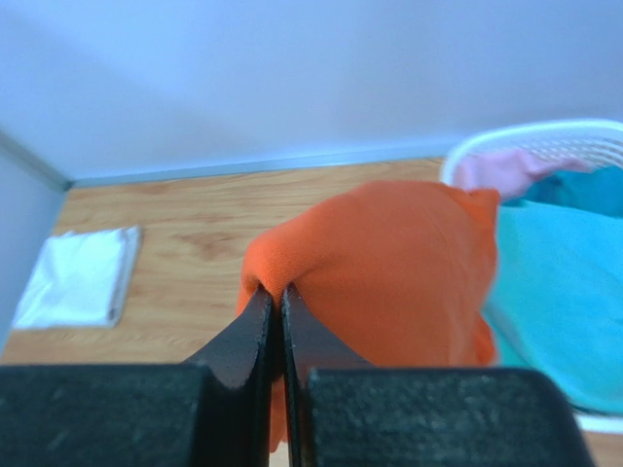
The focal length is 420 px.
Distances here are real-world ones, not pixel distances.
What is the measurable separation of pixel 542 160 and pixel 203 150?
56.7 cm

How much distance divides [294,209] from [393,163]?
18.4 centimetres

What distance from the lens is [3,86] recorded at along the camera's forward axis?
0.687 meters

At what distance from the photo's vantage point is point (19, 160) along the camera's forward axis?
86.9 cm

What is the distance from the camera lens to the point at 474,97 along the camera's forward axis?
24.21 inches

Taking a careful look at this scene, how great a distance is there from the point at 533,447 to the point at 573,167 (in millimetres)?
636

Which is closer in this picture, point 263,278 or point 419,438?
point 419,438

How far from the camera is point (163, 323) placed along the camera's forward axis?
70.5 centimetres

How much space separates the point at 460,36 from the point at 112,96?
1.795 feet

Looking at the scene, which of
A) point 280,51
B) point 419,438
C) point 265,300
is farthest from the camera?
point 280,51

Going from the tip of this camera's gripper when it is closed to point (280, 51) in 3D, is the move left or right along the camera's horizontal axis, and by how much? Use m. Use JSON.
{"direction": "left", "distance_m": 0.031}

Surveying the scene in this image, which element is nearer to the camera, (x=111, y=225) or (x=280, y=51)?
(x=280, y=51)

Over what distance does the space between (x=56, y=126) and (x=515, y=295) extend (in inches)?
32.85

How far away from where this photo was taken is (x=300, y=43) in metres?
0.557

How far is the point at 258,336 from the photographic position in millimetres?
90

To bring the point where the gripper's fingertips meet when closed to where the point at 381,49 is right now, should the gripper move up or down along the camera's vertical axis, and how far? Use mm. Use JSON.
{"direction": "up", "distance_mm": 258}

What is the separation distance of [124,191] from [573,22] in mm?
825

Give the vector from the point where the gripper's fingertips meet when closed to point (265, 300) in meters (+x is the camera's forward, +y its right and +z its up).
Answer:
(-0.033, -0.002, -0.002)

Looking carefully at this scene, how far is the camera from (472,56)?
551 millimetres

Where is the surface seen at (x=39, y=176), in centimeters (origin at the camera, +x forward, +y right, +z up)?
(91.4, -62.4, 13.1)

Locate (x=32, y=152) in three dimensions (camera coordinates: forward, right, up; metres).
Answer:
(0.875, -0.614, 0.179)

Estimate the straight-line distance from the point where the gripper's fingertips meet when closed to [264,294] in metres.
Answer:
0.028

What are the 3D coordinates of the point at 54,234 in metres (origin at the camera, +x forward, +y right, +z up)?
(0.900, -0.580, -0.003)

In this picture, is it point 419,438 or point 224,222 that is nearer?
point 419,438

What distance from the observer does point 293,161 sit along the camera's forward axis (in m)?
0.777

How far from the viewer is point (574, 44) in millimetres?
521

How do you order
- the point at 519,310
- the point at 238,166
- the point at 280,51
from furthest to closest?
the point at 238,166, the point at 280,51, the point at 519,310
